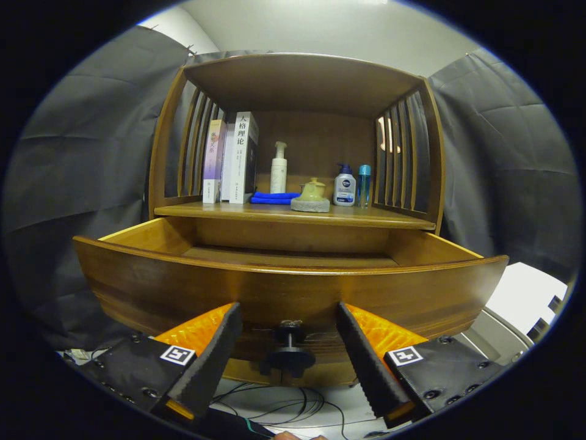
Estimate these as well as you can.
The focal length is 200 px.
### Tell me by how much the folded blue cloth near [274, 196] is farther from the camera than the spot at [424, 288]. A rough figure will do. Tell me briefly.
35 cm.

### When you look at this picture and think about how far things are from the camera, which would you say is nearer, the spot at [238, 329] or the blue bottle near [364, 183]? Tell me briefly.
the spot at [238, 329]

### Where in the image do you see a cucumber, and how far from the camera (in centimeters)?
This photo doesn't show any cucumber.

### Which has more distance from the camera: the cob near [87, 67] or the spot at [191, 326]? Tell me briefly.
I don't see the cob anywhere in the frame.

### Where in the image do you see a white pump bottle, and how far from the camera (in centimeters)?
[278, 168], 53 cm

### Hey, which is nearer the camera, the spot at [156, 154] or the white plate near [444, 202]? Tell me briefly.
I can't spot any white plate.

